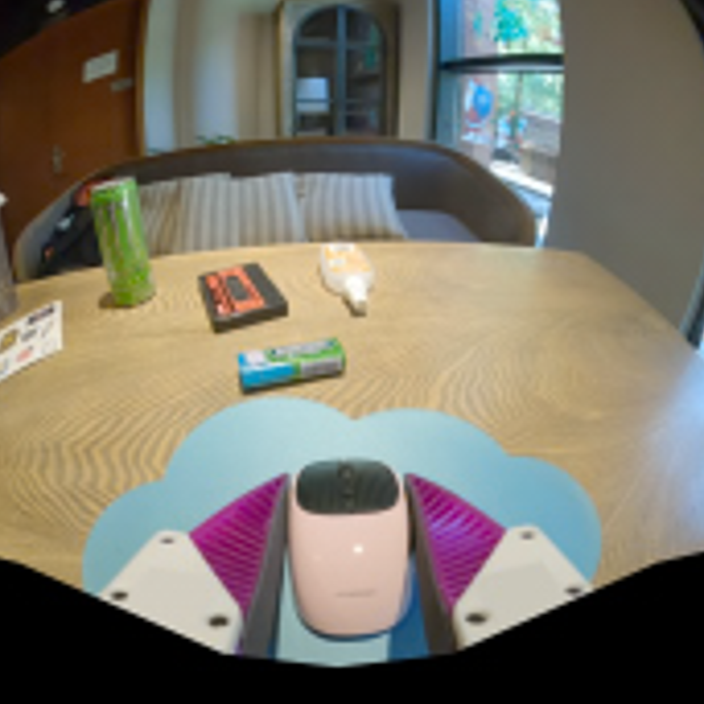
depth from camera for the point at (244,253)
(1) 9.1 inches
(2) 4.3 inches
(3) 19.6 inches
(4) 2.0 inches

(3) 19.6 inches

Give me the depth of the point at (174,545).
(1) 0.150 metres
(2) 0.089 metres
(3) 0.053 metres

(2) 0.089 metres

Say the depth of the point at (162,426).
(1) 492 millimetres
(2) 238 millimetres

(2) 238 millimetres

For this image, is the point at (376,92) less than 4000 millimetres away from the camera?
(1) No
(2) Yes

(2) Yes

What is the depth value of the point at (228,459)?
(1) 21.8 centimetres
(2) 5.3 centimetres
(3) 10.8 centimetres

(1) 21.8 centimetres

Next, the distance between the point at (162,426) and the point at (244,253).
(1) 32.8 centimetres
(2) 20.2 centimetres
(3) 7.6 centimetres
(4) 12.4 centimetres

(1) 32.8 centimetres

